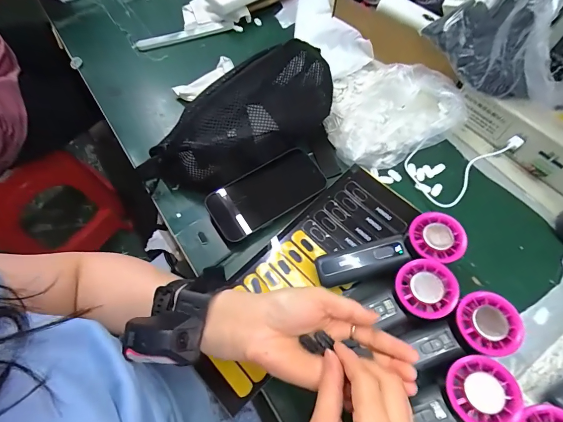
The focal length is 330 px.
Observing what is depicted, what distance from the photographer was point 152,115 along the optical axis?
761 millimetres

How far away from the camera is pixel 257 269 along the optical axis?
1.289ft

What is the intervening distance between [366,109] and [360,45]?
0.172 metres

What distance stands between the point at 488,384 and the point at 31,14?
975mm

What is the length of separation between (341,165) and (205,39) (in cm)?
35.6

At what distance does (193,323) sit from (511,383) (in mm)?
272

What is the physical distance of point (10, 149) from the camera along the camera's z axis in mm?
684

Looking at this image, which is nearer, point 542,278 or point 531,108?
point 542,278

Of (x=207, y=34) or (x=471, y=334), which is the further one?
(x=207, y=34)

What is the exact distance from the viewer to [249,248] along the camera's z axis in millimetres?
410

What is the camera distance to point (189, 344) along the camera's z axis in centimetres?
23.9

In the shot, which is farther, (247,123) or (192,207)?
(192,207)

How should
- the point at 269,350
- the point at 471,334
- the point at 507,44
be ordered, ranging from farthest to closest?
the point at 507,44, the point at 471,334, the point at 269,350

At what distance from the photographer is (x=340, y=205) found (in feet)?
1.405

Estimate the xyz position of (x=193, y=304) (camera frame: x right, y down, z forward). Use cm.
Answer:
(-7.4, 7.8, 27.8)

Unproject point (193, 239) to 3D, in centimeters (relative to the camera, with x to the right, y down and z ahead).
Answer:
(-11.0, 3.5, 41.6)

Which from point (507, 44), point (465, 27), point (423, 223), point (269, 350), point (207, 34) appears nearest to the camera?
point (269, 350)

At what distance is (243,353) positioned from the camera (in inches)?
10.03

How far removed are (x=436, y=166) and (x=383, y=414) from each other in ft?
1.132

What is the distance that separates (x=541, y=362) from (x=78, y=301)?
459mm

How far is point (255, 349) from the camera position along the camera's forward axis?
25.0 centimetres

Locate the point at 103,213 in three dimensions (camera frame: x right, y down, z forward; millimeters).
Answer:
(-568, 9, 1059)

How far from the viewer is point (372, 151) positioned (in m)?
0.444
